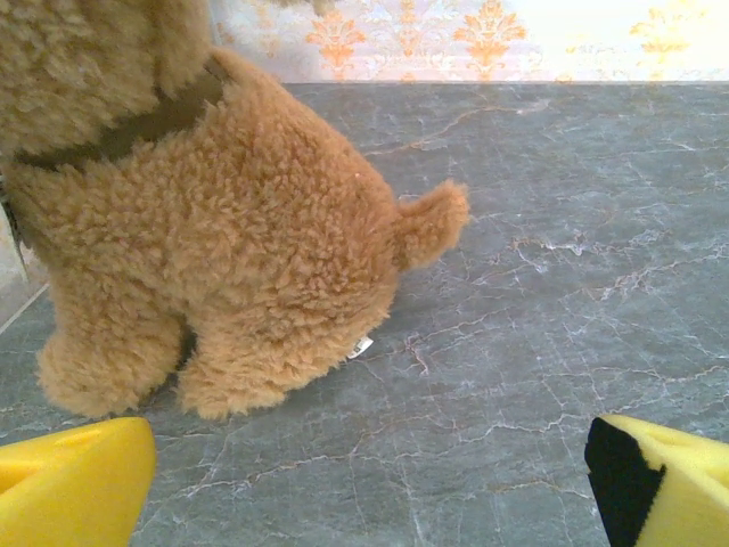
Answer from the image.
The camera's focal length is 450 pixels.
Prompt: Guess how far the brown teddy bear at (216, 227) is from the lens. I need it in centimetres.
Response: I'd say 14.8 cm.

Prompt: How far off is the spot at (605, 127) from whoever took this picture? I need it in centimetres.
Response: About 32.9 cm from the camera.

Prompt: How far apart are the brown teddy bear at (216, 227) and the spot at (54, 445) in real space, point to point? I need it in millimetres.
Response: That's roughly 83 mm.

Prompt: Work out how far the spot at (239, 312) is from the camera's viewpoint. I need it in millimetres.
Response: Somewhere near 165 mm.

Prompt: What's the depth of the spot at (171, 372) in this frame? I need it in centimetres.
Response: It's about 19.3 cm away.

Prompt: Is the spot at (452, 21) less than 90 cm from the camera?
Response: yes

